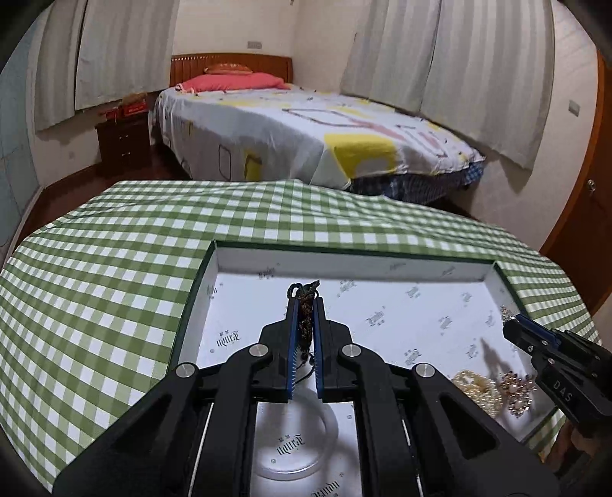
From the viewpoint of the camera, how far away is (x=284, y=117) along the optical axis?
49.0cm

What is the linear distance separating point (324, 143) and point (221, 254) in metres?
0.28

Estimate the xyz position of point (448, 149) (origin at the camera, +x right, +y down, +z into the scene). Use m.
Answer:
(0.672, -0.461, 0.903)

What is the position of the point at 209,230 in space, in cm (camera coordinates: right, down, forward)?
(-11.1, -1.9, 25.6)

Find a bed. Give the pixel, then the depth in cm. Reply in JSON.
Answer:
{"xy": [306, 137], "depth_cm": 40.5}

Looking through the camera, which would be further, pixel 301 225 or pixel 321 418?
pixel 301 225

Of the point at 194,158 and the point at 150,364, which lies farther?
the point at 194,158

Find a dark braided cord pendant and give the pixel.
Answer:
(305, 306)

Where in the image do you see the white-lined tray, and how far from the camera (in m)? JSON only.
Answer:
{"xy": [344, 257], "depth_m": 0.212}

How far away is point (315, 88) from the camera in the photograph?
205.6cm

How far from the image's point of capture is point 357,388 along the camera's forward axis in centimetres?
6.0

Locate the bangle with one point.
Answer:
(294, 443)

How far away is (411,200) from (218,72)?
1.85 meters

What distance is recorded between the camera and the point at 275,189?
0.35 metres

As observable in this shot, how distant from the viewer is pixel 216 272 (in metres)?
0.20

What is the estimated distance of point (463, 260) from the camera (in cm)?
22.7

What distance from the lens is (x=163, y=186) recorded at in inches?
14.69

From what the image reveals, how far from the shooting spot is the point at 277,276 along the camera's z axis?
0.709 feet

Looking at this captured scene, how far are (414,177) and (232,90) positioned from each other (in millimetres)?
1527

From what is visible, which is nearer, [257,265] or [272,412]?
[272,412]

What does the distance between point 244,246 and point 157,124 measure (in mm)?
2125
